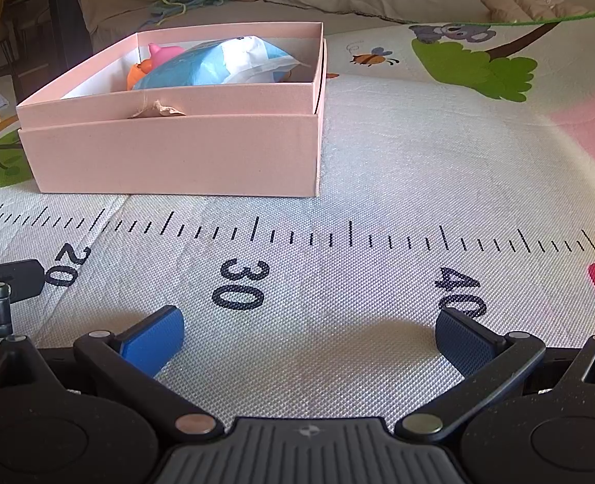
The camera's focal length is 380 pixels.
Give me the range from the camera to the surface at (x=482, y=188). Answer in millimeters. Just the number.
230
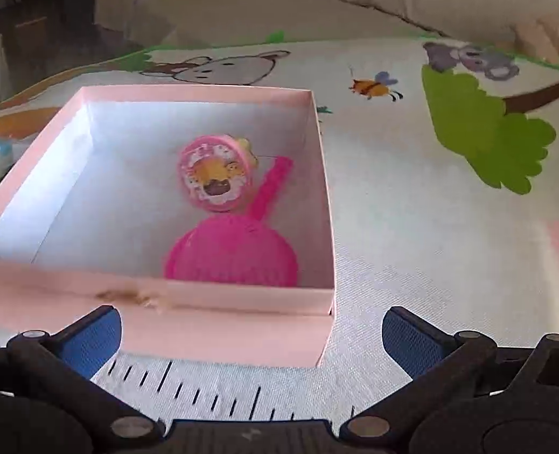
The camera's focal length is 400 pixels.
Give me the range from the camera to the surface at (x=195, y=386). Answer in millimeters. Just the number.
196
